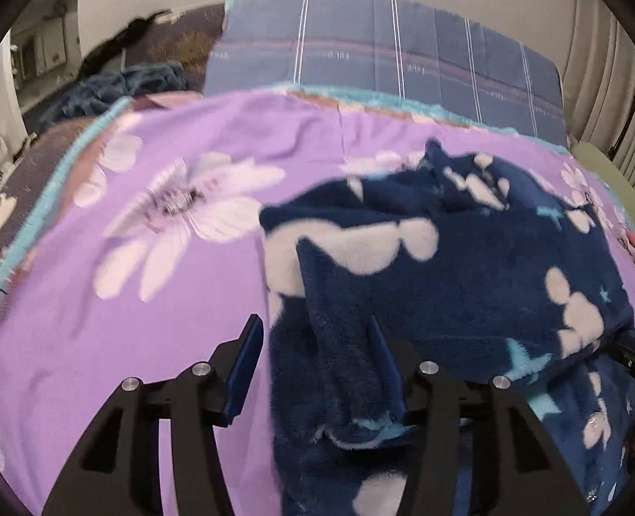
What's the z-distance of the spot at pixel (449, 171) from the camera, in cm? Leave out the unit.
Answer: 21.4
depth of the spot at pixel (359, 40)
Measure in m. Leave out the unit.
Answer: 0.581
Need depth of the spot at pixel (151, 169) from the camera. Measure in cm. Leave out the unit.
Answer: 30.9
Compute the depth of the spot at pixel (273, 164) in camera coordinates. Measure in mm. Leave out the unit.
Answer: 342
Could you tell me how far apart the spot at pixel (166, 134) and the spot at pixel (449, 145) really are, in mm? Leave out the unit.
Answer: 569
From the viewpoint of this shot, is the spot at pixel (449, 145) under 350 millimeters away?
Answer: No
